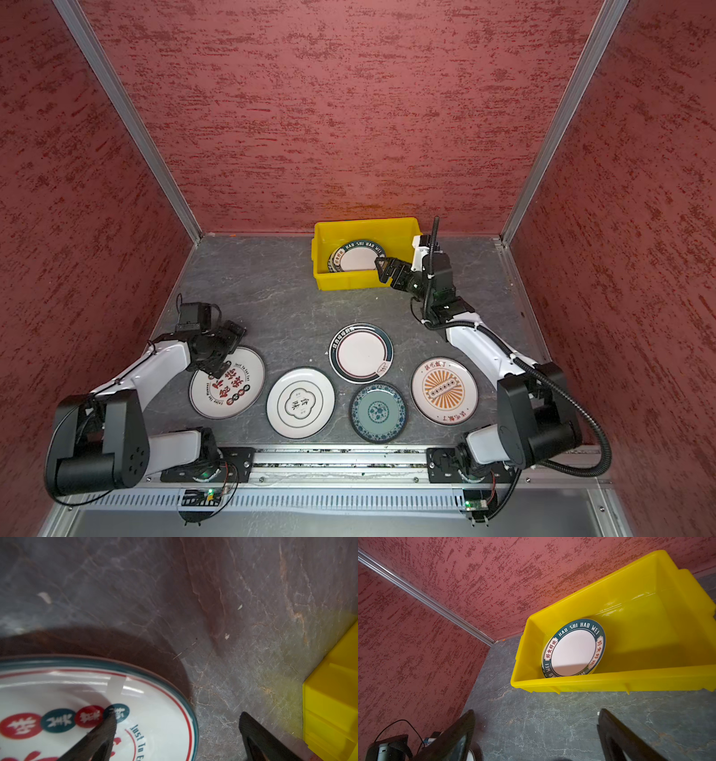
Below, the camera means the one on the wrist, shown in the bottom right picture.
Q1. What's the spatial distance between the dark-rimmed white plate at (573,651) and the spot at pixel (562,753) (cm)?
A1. around 21.7 centimeters

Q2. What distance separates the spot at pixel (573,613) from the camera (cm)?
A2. around 38.9 centimeters

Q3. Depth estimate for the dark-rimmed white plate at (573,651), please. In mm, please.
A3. around 333 millimeters

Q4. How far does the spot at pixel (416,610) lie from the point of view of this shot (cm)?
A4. around 60.9 centimeters

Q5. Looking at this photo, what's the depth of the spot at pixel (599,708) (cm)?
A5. around 26.7 centimeters

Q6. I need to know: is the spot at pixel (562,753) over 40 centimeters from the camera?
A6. no

